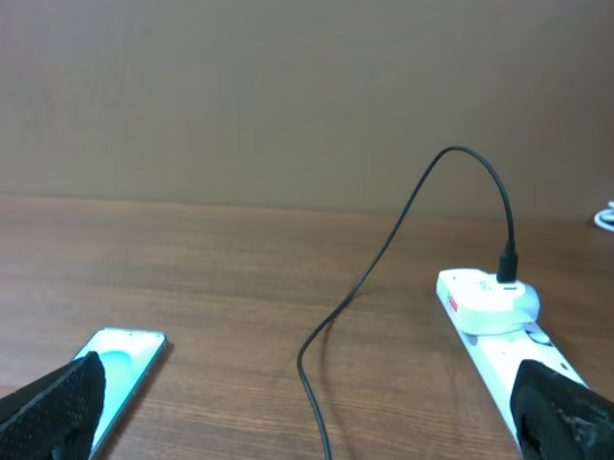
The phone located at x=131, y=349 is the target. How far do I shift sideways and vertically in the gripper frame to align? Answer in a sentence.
To center the phone located at x=131, y=349 on the tool axis, the gripper moves 0.152 m left and 0.176 m down.
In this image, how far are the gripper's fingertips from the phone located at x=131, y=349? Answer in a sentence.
The distance separating the phone located at x=131, y=349 from the fingertips is 0.314 m.
